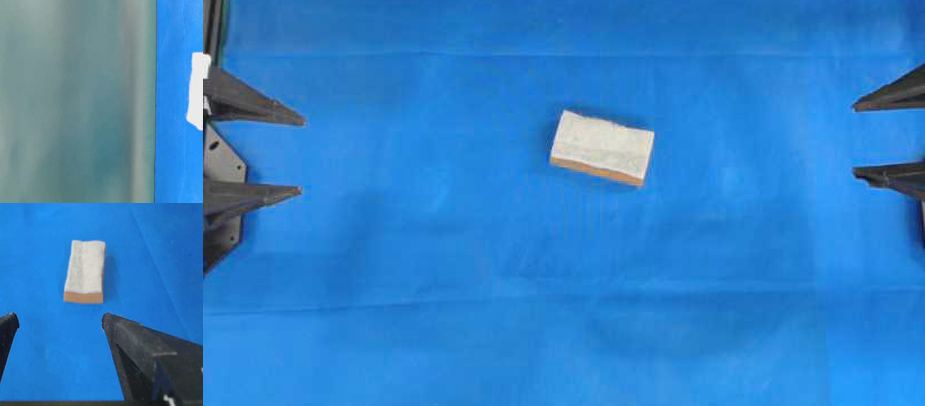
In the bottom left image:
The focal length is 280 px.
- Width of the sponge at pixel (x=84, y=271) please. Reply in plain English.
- Side to side, the width of the sponge at pixel (x=84, y=271) is about 5.3 cm.
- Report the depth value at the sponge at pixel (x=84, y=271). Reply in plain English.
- The depth of the sponge at pixel (x=84, y=271) is 42.1 cm.
